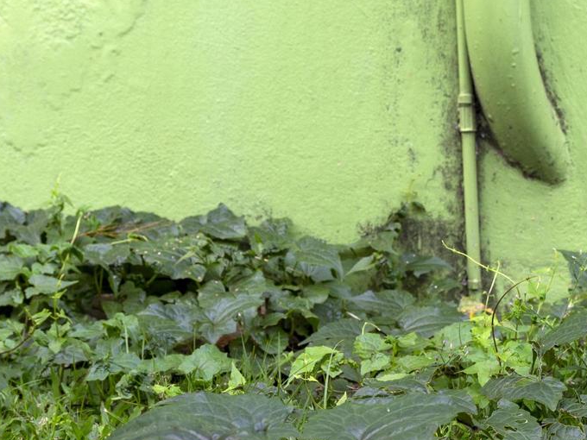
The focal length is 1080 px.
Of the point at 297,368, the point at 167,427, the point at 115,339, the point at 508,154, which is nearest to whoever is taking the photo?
the point at 167,427

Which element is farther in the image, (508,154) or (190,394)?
(508,154)

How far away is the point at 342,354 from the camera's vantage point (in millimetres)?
2323

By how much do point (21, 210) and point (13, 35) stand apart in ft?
1.74

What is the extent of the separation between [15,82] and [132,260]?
0.79 metres

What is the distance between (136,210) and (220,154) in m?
0.31

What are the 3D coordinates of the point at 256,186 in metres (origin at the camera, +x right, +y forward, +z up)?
(-0.11, 3.30, 0.10)

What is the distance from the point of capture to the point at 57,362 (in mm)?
2633

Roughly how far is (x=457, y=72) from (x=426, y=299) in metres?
0.70

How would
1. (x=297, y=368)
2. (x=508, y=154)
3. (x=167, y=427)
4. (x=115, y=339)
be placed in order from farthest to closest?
(x=508, y=154), (x=115, y=339), (x=297, y=368), (x=167, y=427)

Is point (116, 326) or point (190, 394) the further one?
point (116, 326)

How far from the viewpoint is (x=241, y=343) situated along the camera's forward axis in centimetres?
277

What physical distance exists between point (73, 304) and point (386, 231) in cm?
93

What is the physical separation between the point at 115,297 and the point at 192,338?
0.38 meters

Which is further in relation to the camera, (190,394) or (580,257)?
(580,257)

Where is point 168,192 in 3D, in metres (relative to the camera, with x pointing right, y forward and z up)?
(-0.38, 3.33, 0.08)

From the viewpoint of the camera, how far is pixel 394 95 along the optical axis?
3.26 m

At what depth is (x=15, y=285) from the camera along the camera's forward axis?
2.97 metres

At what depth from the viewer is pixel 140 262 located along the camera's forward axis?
9.56 feet

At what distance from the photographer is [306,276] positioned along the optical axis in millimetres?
2950

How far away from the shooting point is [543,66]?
3209 mm

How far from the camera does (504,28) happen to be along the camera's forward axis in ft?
9.98

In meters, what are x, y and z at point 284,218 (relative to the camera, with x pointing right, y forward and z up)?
(-0.03, 3.28, 0.00)
